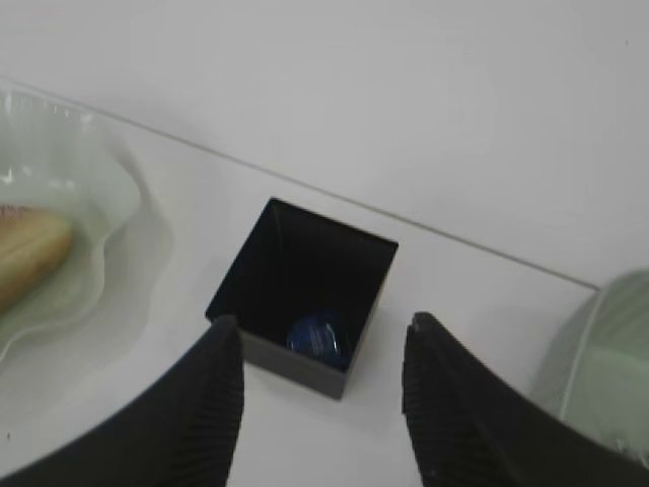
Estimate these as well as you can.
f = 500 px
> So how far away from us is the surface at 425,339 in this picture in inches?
4.0 inches
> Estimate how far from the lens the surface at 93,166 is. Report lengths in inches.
14.2 inches
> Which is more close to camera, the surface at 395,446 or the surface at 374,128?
the surface at 395,446
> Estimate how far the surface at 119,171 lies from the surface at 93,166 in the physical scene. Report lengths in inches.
1.3 inches
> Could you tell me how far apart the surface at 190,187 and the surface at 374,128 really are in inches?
6.2 inches
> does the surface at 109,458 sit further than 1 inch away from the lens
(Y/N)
Y
